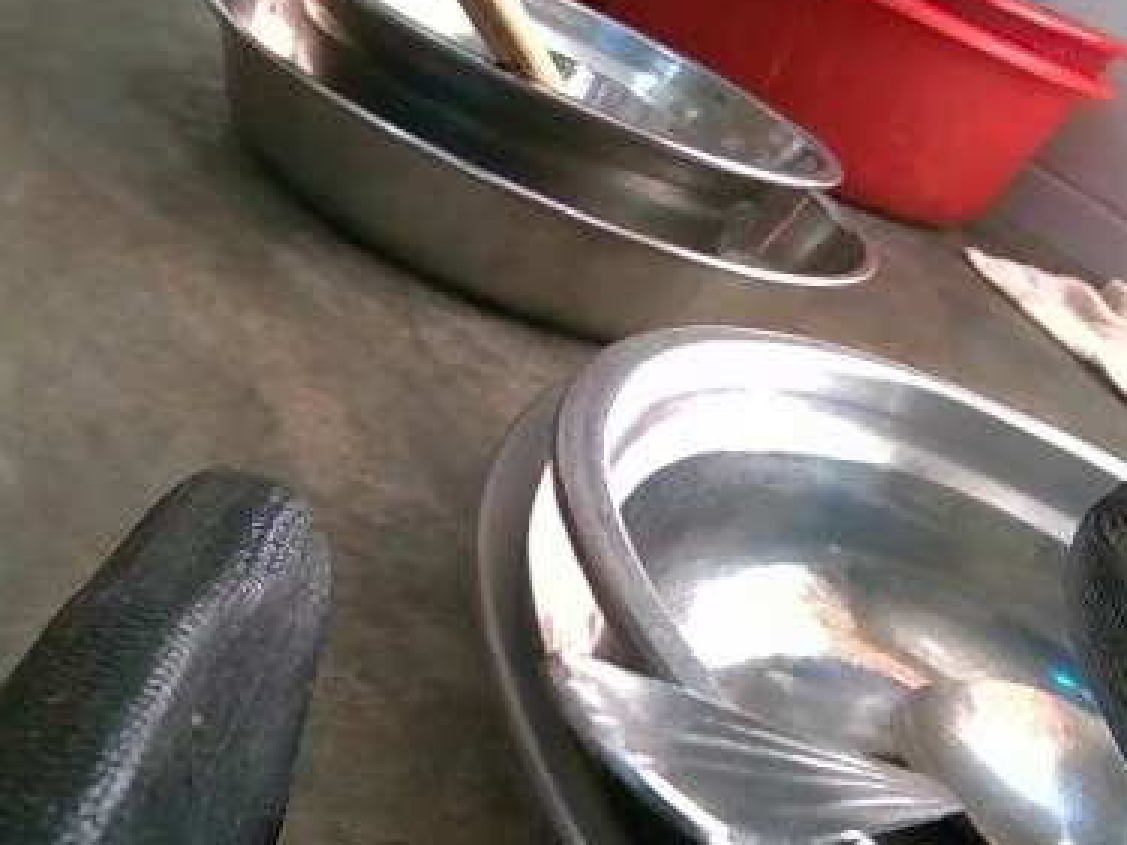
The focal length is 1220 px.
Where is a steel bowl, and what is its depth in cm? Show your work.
Position in the image: (605, 263)
Endpoints: (227, 62), (795, 309)
Span in pixels = √((795 − 227)² + (309 − 62)²) = 619 px
True span ≈ 14.2 cm
Depth = focal length × true span / span in pixels = 1220 × 14.2 / 619 = 28.0 cm
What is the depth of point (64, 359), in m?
0.191
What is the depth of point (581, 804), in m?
0.110
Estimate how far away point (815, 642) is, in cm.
19.2
